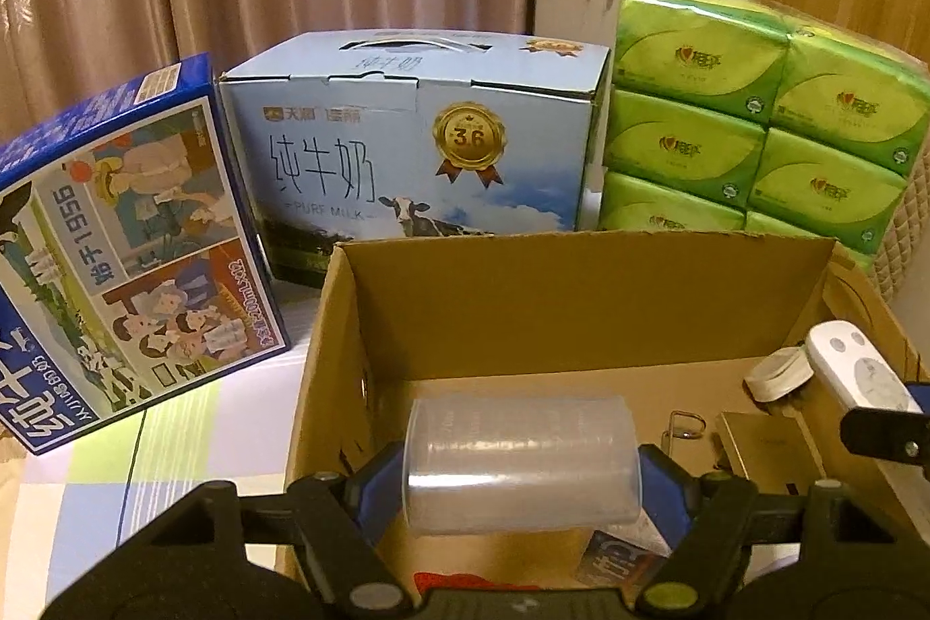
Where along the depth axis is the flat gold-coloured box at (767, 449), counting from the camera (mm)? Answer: Somewhere near 301 mm.
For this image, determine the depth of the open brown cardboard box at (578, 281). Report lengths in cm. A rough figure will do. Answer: Its depth is about 30 cm.
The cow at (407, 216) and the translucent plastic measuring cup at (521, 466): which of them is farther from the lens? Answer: It's the cow.
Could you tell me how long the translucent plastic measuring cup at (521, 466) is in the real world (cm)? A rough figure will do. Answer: It comes to about 7 cm.
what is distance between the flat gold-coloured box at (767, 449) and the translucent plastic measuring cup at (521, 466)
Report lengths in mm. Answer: ~235 mm
